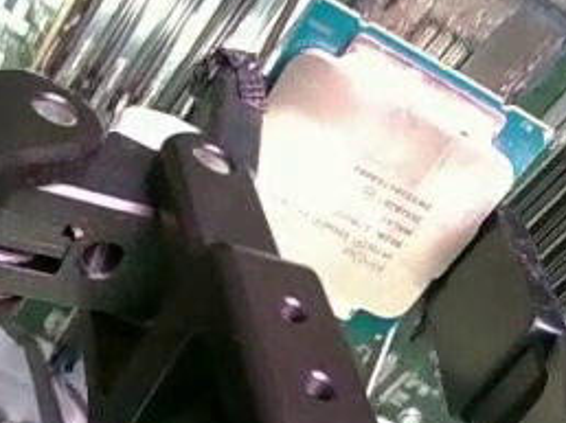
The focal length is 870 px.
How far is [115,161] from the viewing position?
11.6 cm

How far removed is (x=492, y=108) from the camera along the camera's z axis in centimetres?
14.8

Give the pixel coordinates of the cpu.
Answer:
(385, 185)

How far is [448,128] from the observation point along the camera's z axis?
0.14 m

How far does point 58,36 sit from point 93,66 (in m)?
0.01

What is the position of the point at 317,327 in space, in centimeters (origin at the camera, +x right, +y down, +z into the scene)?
(0.3, 1.2, 8.8)

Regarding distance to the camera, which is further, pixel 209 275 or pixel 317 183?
pixel 317 183

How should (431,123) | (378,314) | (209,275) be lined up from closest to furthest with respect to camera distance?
(209,275)
(431,123)
(378,314)

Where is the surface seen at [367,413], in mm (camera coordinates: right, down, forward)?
(8, 19, 80)

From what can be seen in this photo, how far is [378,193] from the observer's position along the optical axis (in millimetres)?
149

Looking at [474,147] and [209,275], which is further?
[474,147]

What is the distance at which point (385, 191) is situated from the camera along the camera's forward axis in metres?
0.15

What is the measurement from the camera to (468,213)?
0.15 m

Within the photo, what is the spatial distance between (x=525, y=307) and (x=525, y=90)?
103mm

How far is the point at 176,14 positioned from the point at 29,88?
0.11 m

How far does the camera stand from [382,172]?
0.482 ft

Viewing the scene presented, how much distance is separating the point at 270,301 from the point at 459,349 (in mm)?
66

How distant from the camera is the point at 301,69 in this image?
14.0 cm
